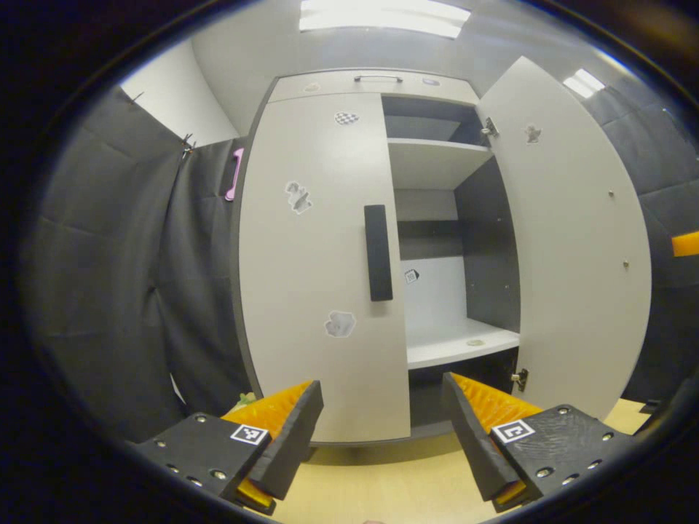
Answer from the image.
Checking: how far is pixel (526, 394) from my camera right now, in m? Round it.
0.29 meters

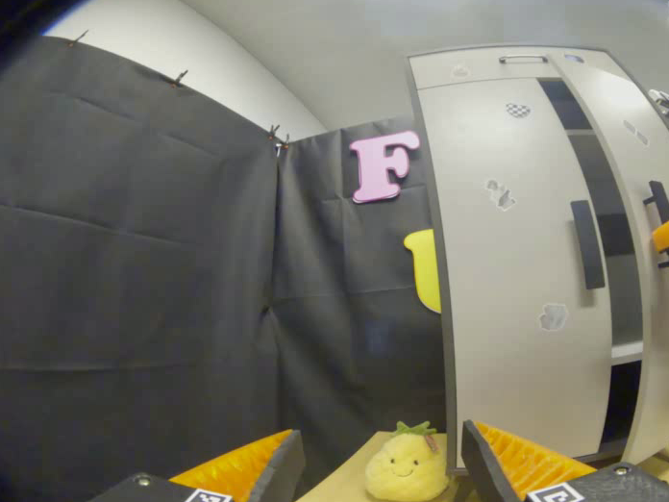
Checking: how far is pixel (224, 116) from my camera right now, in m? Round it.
1.11 meters

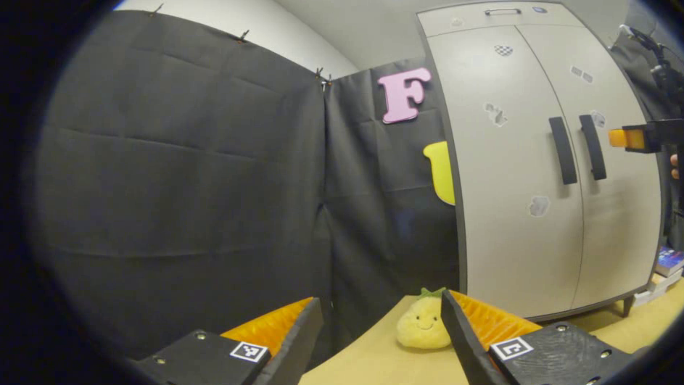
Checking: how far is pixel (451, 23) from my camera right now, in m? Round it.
0.43 meters

